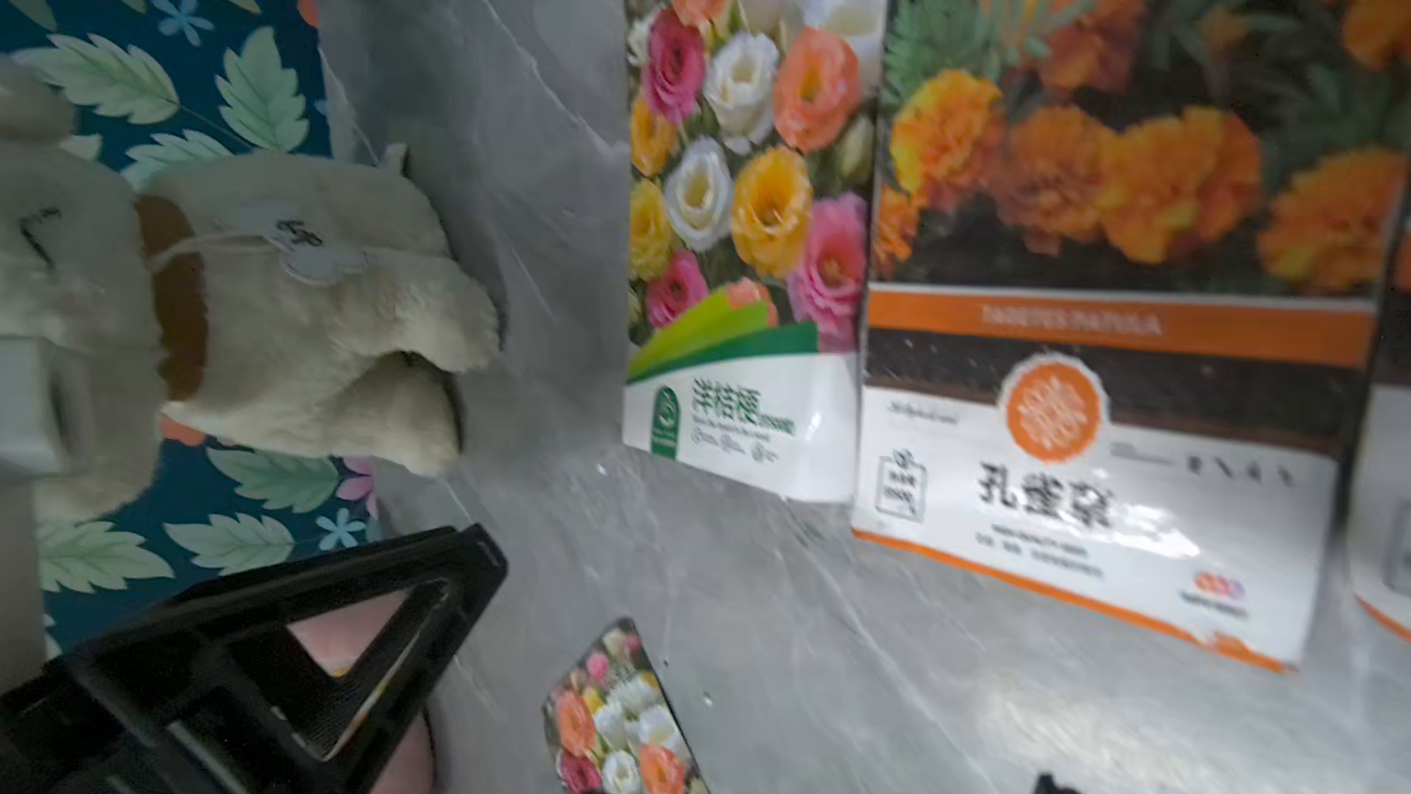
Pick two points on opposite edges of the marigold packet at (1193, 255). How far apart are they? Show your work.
True span ≈ 11.1 cm
Endpoints: (877, 190), (1377, 294)
Span in pixels = √((1377 − 877)² + (294 − 190)²) = 511 px
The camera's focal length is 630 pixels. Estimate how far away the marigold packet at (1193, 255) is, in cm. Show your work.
Depth = focal length × true span ÷ span in pixels = 630 × 11.1 ÷ 511 = 13.7 cm
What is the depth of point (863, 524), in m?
0.19
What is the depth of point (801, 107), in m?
0.19
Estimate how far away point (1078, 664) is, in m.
0.16
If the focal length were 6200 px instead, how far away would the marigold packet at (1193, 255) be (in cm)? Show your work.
Depth = focal length × true span ÷ span in pixels = 6200 × 11.1 ÷ 511 = 134.7 cm
